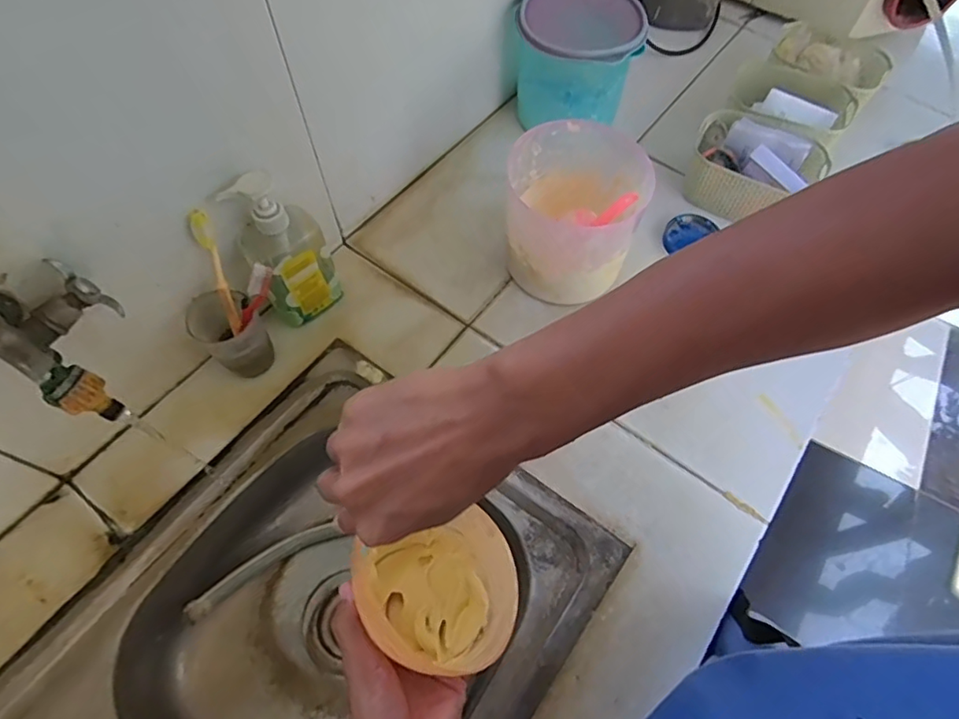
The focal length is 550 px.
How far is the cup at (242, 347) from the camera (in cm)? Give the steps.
Endpoints: (186, 309), (273, 362)
Real span ≈ 11.1 cm
Apparent span = √((273 - 186)² + (362 - 309)²) = 102 px
Depth = focal length × real span / apparent span = 550 × 11.1 / 102 = 59.9 cm
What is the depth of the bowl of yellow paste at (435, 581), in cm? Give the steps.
Endpoints: (471, 506), (471, 675)
Real span ≈ 12.3 cm
Apparent span = 675 - 506 = 169 px
Depth = focal length × real span / apparent span = 550 × 12.3 / 169 = 40.0 cm
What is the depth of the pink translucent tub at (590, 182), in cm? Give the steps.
Endpoints: (578, 119), (578, 305)
Real span ≈ 22.4 cm
Apparent span = 305 - 119 = 186 px
Depth = focal length × real span / apparent span = 550 × 22.4 / 186 = 66.2 cm
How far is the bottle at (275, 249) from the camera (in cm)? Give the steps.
Endpoints: (240, 176), (323, 312)
Real span ≈ 17.4 cm
Apparent span = √((323 - 240)² + (312 - 176)²) = 159 px
Depth = focal length × real span / apparent span = 550 × 17.4 / 159 = 60.2 cm
